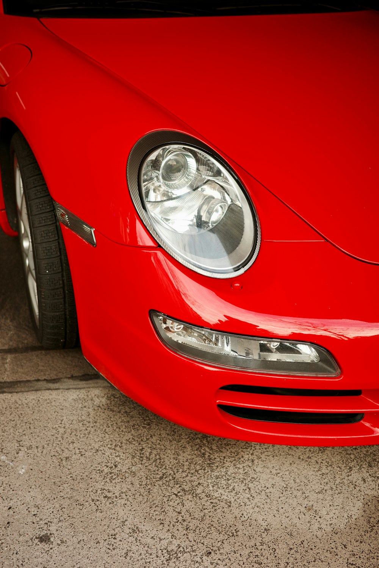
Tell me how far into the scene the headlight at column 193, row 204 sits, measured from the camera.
About 4.6 ft.

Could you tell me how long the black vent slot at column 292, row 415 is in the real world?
About 0.8 ft.

